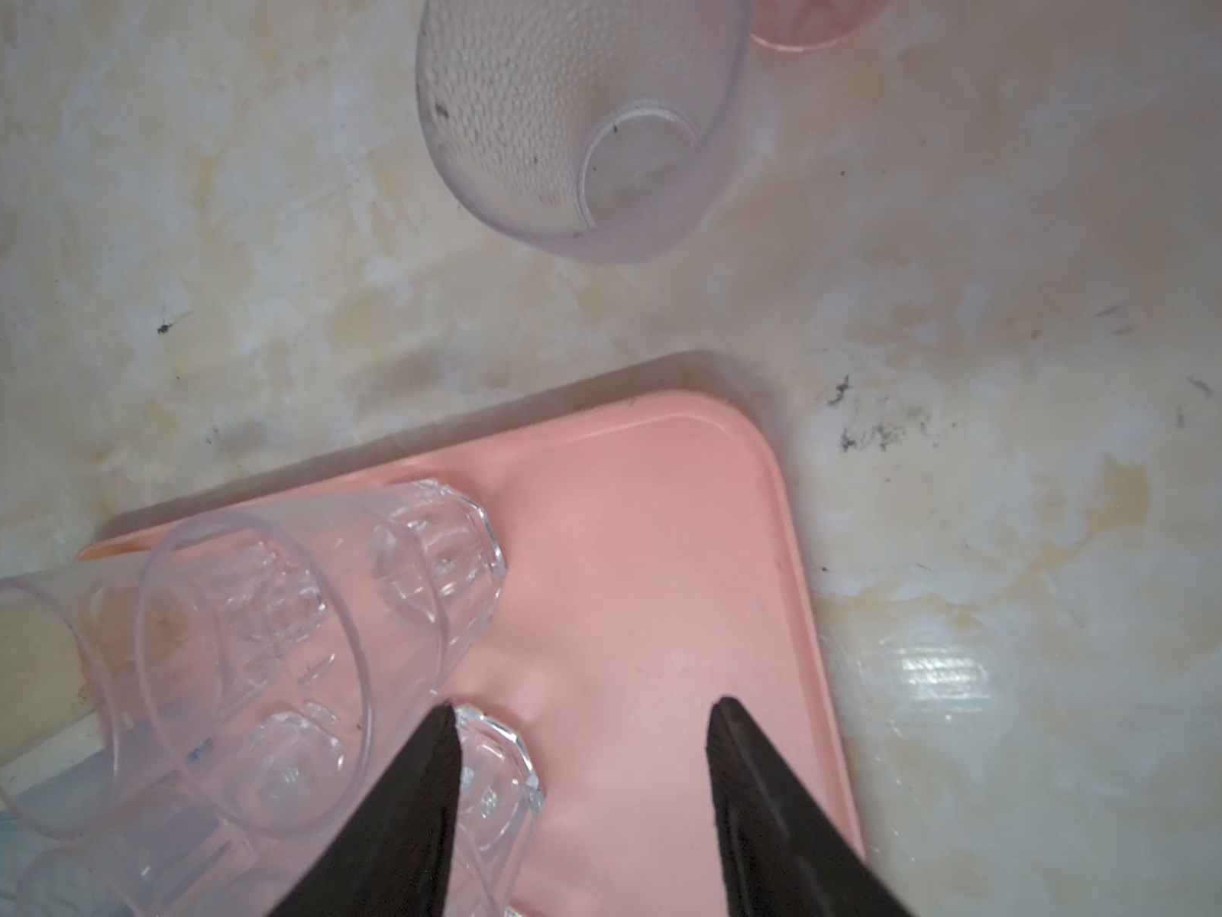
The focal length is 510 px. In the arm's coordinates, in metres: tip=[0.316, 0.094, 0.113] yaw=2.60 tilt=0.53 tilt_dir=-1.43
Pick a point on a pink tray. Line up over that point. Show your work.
Pink tray: at (651, 613)
Where the gripper would land: (669, 565)
Offset right in the picture ≈ -0.007 m
Offset up in the picture ≈ -0.018 m
Picture right, in the arm's axes = (cos(yaw), sin(yaw)) = (cos(2.60), sin(2.60)) = (-0.857, 0.516)
Picture up, in the arm's axes = (-sin(yaw), cos(yaw)) = (-0.516, -0.857)
Move = offset right × picture right + offset up × picture up = -0.007 × (-0.857, 0.516) + (-0.018) × (-0.516, -0.857) = (0.015, 0.012) m
New position = tip + move = (0.316, 0.094) + (0.015, 0.012) = (0.331, 0.106) m
Length of the move = √(0.015² + 0.012²) = 0.019 m
Already lined up (within 0.02 m)? 0.019 < 0.02, so yes
